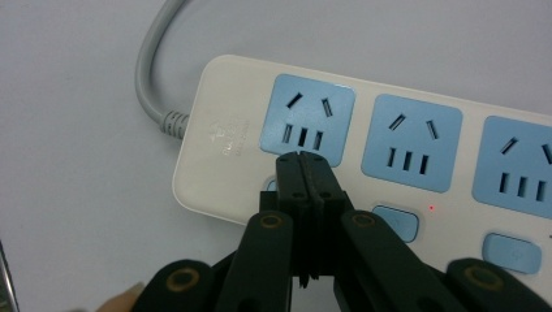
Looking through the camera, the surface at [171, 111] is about 0.136 metres away.
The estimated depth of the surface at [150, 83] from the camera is 0.159 metres.
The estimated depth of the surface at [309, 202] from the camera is 0.077 metres.
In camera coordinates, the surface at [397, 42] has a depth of 0.148 metres.
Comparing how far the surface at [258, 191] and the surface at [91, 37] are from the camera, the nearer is the surface at [258, 191].
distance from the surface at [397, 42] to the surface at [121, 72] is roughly 0.154 metres
